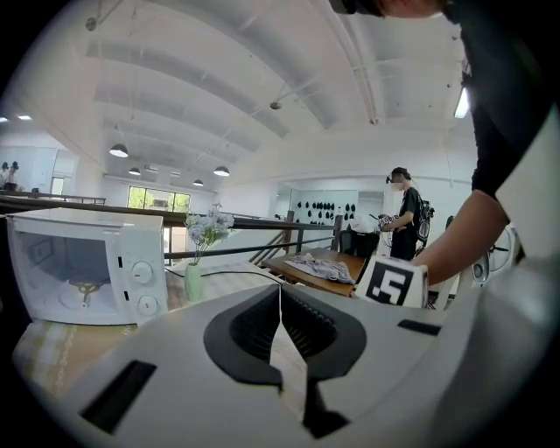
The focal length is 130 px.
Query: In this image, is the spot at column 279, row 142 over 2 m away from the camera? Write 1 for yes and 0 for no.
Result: 1
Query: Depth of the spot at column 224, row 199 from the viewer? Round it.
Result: Approximately 5.8 m.
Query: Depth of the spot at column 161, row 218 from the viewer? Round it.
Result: The spot at column 161, row 218 sits about 0.4 m away.
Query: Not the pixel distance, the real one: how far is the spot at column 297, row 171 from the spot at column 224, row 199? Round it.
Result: Estimated: 3.8 m.
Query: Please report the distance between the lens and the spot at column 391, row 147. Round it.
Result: Somewhere near 2.0 m.
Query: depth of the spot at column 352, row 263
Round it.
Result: Roughly 1.1 m.
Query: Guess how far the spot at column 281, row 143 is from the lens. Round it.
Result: The depth is 3.9 m.
